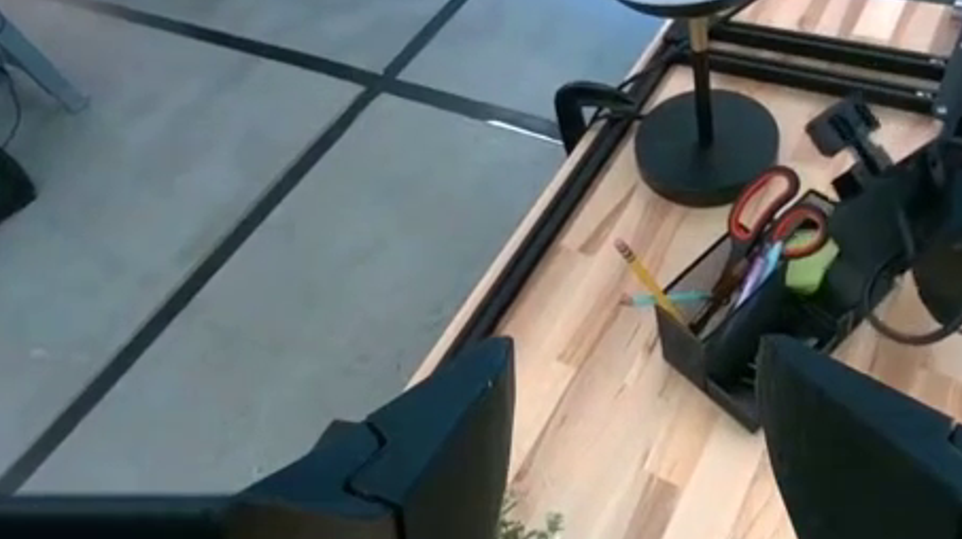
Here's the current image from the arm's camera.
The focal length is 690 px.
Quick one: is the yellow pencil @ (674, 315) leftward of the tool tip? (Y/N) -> N
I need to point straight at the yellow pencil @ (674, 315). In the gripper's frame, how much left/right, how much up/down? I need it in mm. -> To center the yellow pencil @ (674, 315) on the tool axis, the gripper moves 63 millimetres to the right and 174 millimetres down.
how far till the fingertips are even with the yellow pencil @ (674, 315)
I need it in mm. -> To be level with the yellow pencil @ (674, 315), the gripper must still advance 389 millimetres.
